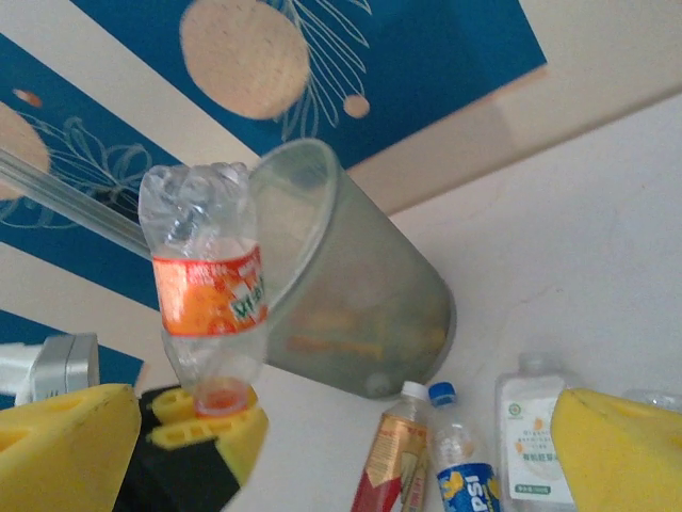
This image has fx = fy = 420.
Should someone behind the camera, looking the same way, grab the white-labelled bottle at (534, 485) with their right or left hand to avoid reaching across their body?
right
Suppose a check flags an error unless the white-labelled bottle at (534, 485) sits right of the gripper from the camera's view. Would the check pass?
yes
